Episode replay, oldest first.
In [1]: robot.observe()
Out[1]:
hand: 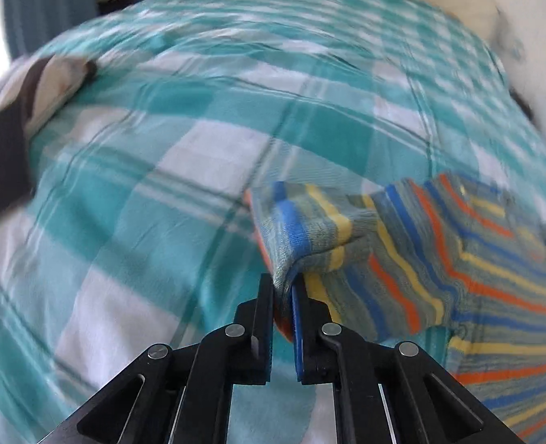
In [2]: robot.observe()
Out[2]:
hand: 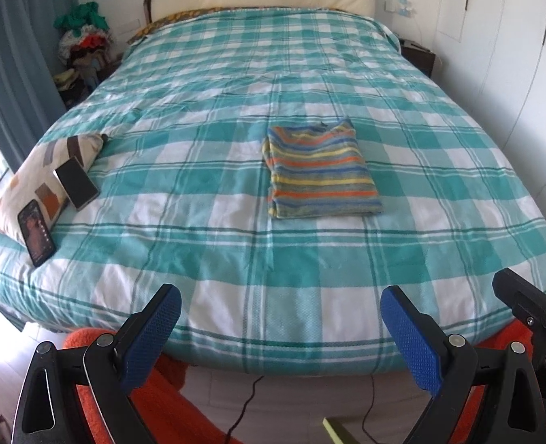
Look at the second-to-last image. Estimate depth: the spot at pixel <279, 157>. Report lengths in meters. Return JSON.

{"result_m": 0.209}

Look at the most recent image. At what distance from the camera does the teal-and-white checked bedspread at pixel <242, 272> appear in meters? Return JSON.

{"result_m": 0.349}

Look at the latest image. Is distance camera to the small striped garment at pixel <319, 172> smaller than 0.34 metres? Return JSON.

{"result": false}

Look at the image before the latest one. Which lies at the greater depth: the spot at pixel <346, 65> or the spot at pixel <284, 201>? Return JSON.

{"result": "spot at pixel <346, 65>"}

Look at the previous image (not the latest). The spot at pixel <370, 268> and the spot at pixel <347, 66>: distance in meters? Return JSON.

{"result_m": 0.344}

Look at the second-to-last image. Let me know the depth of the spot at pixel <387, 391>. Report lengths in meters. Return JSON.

{"result_m": 0.060}

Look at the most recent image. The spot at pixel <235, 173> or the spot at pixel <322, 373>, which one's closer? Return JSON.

{"result": "spot at pixel <322, 373>"}

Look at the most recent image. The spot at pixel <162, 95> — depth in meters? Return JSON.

{"result_m": 0.772}

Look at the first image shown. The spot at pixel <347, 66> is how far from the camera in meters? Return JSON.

{"result_m": 0.341}

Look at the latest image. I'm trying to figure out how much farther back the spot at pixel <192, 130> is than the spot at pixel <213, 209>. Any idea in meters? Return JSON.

{"result_m": 0.154}

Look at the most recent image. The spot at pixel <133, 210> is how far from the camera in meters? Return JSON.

{"result_m": 0.430}

